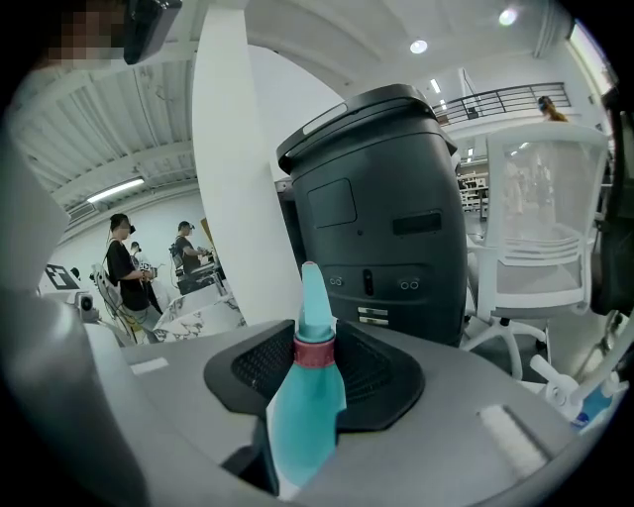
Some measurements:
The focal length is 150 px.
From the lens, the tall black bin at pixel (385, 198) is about 33.9 cm away.
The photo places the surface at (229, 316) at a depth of 64.1 cm.
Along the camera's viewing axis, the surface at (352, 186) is 37.7 cm out.
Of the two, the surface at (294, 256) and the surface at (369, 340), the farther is the surface at (294, 256).
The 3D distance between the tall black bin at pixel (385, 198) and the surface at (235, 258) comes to 44.9 cm.
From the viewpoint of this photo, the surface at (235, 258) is 41.3 cm away.
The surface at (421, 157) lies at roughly 27.5 cm from the camera.
